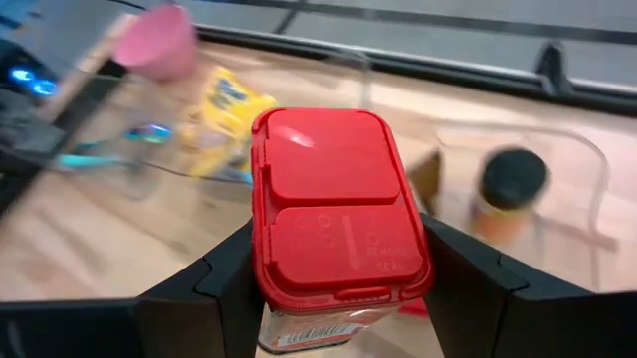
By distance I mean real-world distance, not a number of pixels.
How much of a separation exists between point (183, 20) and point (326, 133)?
0.601m

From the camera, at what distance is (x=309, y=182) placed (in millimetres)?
86

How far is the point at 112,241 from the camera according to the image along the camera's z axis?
45.9 centimetres

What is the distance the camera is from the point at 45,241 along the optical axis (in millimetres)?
498

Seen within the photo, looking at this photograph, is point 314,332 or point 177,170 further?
point 177,170

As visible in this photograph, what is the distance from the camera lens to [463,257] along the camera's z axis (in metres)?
0.077

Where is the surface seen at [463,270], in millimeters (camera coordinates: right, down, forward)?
(35, 22, 77)

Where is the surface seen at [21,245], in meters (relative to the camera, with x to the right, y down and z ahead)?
(-0.470, 0.106, 0.510)

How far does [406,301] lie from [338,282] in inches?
0.75

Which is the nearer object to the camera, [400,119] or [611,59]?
[400,119]

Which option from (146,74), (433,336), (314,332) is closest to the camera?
(314,332)

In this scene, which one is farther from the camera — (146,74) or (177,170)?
(146,74)

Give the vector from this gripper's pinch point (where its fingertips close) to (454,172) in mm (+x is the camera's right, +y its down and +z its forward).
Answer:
(146, -25, 256)

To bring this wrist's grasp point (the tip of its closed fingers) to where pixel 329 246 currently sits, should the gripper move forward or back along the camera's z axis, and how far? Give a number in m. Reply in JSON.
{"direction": "back", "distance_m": 0.031}

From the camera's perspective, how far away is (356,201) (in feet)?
0.284

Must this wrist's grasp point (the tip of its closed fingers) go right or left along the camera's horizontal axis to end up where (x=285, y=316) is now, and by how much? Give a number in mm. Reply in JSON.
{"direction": "left", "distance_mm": 18}

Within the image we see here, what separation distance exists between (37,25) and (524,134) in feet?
13.796

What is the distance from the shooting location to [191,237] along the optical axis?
0.425 metres

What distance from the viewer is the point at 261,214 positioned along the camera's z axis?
82 millimetres

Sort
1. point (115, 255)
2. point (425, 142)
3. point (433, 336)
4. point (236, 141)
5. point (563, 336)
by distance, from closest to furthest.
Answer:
point (563, 336)
point (433, 336)
point (236, 141)
point (425, 142)
point (115, 255)

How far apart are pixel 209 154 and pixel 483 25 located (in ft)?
5.698

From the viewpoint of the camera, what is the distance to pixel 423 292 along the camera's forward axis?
8.1 cm

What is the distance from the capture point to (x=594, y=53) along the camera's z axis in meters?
1.356

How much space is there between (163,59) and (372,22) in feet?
5.161

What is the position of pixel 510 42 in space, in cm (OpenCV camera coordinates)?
(91.0, -64.1, 150.5)

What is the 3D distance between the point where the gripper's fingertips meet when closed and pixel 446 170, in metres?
0.295
